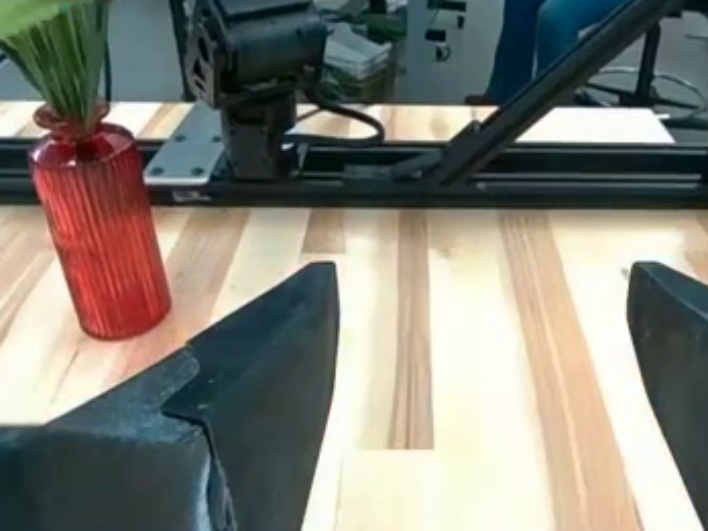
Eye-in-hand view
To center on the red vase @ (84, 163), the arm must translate left.
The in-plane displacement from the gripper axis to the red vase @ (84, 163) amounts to 181 mm left and 48 mm down.
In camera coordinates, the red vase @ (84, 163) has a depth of 328 mm.
